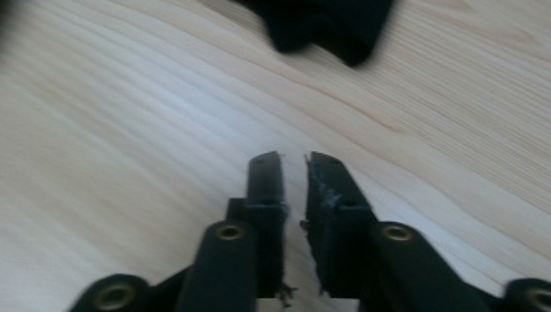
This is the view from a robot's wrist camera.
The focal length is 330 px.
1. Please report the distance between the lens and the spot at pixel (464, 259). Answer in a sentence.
The depth of the spot at pixel (464, 259) is 13.0 cm.
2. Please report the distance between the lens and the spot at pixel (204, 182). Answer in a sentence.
The depth of the spot at pixel (204, 182) is 12.7 cm.
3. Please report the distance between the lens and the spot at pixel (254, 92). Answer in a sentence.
The depth of the spot at pixel (254, 92) is 14.8 cm.
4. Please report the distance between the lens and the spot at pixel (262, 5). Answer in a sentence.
The depth of the spot at pixel (262, 5) is 16.1 cm.
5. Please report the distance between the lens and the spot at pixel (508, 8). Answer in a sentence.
The depth of the spot at pixel (508, 8) is 19.2 cm.
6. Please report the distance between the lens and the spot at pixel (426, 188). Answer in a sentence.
The depth of the spot at pixel (426, 188) is 14.0 cm.
